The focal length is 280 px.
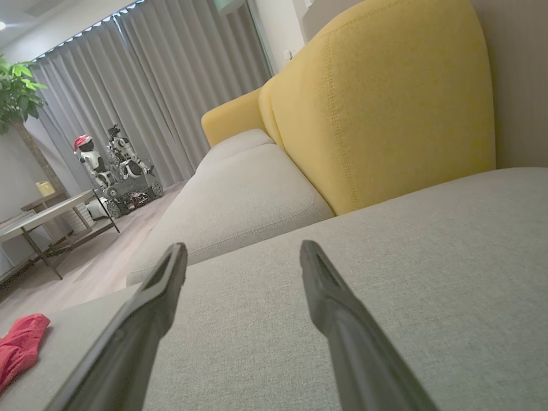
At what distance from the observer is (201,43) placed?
3388 millimetres

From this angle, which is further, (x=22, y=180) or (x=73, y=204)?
(x=22, y=180)

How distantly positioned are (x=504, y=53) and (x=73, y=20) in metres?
4.233

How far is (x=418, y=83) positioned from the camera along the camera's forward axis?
51.9cm

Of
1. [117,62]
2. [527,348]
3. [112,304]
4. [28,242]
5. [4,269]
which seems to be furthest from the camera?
[117,62]

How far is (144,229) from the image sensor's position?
224.3cm

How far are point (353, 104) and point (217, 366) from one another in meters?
0.474

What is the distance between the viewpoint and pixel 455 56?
0.514 metres

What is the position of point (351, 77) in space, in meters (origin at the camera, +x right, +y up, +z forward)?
(0.132, 0.219, 0.519)

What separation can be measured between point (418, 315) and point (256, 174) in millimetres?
774

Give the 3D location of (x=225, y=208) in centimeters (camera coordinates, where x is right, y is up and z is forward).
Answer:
(-13.6, -0.7, 77.2)

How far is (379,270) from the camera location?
31.3 centimetres

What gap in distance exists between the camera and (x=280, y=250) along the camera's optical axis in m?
0.428

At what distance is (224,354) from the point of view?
0.868 feet

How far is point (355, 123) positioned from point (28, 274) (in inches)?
119.88

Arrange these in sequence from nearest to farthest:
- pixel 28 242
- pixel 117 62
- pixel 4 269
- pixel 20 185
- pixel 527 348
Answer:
pixel 527 348
pixel 4 269
pixel 28 242
pixel 20 185
pixel 117 62

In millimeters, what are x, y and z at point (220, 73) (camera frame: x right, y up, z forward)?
(-659, 1604, 3507)

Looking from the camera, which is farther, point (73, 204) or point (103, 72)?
point (103, 72)

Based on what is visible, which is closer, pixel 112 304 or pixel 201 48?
pixel 112 304

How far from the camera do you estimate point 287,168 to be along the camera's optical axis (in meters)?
1.009

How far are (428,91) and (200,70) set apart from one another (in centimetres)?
348.5

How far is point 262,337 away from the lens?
0.271 metres

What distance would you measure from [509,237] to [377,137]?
293 millimetres
